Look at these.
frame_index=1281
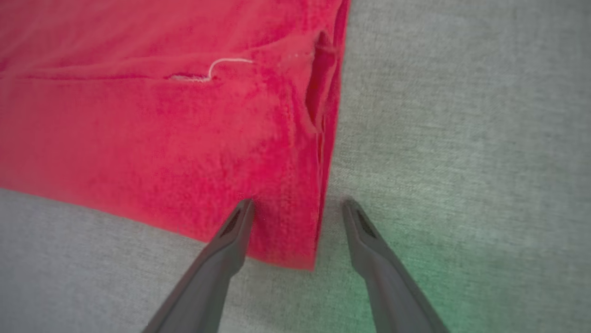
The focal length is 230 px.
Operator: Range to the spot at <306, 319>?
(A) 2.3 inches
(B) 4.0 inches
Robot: B
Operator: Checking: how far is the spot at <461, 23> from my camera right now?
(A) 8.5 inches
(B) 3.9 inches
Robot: B
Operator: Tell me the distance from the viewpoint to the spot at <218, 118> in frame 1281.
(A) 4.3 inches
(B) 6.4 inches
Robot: A
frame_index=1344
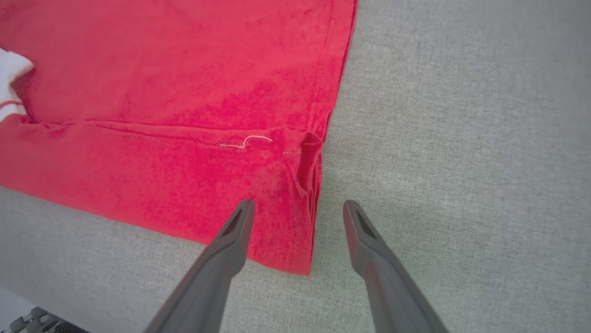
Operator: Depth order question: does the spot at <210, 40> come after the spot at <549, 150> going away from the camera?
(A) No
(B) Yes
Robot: B
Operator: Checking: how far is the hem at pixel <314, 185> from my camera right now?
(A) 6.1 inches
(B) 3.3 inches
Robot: A
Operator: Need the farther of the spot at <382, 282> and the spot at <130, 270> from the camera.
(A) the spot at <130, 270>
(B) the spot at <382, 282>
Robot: A
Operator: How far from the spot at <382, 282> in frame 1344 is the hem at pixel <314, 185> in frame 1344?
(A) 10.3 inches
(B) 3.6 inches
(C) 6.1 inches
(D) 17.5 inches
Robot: B
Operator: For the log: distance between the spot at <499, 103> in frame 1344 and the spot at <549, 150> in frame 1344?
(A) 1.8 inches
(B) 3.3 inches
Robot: A
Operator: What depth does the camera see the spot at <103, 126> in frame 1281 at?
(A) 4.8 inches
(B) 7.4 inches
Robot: A
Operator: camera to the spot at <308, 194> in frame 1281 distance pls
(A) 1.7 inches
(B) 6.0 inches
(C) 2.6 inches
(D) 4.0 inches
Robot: D
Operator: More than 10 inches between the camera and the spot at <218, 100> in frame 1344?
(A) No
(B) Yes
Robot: A
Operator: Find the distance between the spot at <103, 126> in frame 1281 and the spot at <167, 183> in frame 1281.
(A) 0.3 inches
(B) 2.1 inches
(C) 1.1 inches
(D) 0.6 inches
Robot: B
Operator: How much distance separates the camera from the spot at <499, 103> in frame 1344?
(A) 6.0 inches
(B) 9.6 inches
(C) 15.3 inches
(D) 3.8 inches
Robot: A
